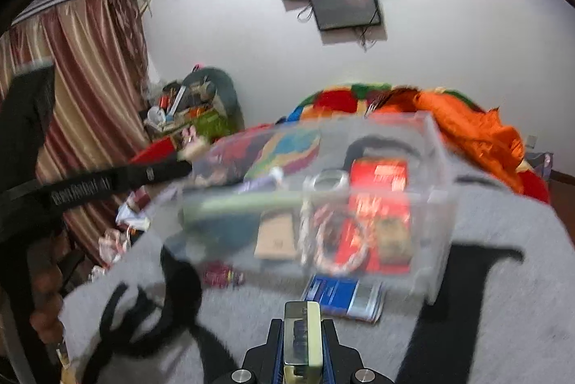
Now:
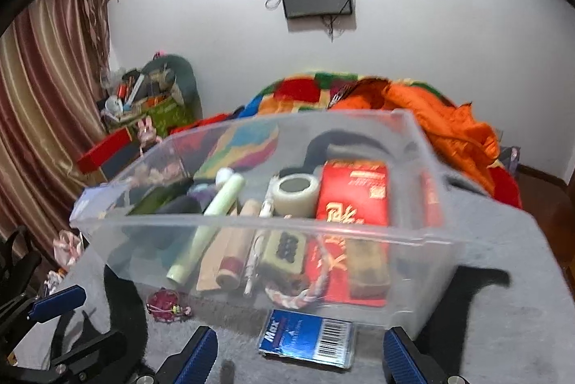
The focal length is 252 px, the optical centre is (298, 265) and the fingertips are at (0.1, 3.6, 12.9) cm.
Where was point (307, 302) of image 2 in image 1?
[343, 271]
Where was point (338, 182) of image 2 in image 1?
[365, 176]
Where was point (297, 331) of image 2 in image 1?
[334, 291]
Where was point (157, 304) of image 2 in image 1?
[213, 274]
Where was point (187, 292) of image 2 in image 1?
[239, 265]
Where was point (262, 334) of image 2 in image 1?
[304, 294]
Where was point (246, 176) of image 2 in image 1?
[291, 178]
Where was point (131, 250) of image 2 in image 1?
[187, 233]
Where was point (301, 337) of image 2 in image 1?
[337, 296]
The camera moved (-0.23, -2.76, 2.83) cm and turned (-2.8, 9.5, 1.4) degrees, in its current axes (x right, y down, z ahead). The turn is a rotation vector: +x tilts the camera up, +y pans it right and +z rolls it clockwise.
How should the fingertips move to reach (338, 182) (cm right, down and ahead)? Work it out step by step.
Match in image 1: (365, 176)
Lens distortion: too large to triangulate
Depth by eye ~ 19.0 cm
Right of the camera ~ 3.2 cm
Down from the camera ~ -6.6 cm
From the fingertips = (right, down, depth) - fingertips = (3.2, -6.6, 19.0) - (0.1, 3.6, 12.9) = (3.1, -10.2, 6.1) cm
Between the fingers? no
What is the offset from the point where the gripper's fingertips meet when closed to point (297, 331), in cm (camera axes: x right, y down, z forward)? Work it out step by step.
Match in image 1: (334, 291)
Lens distortion: small
Without the rotation = (334, 291) rotated by (2.8, -9.5, -1.4) degrees = (292, 278)
Shift in y = 278 - 331 = -53 px
Pixels from centre = 278 - 265 = 13 px
Depth = (focal length * move down - pixels from centre * move ahead) / shift = (252 * (-2.76) - 13 * 2.83) / (-53) = (-695.52 - 36.79) / (-53) = -732.31 / (-53) = 13.8 cm
Right of the camera = (x - centre x) * depth / focal length = (297 - 298) * 13.8 / 252 = -0.1 cm
Down from the camera = (y - centre y) * depth / focal length = (331 - 265) * 13.8 / 252 = 3.6 cm
From the fingertips = (right, down, depth) - fingertips = (-0.1, 3.6, 13.8) - (0.1, 3.6, 12.9) = (-0.2, 0.0, 0.9) cm
Between the fingers? maybe
